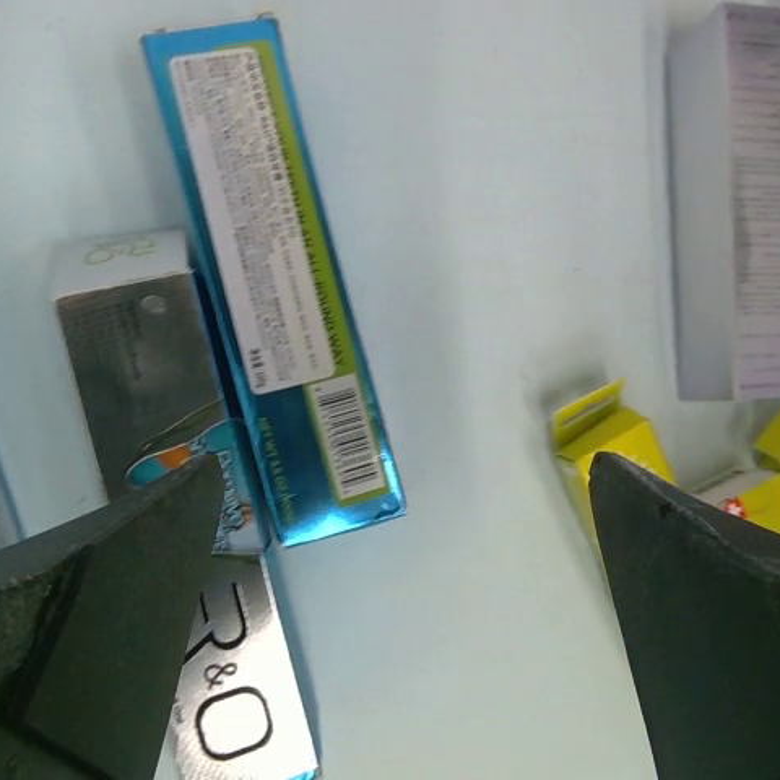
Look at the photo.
**Sideways adjustment for the carton near <288, 337>?
A. 41 mm right B. 41 mm left**
B

**how far ahead of the gripper tips is the carton near <288, 337> along its axis
A. 77 mm B. 51 mm**
A

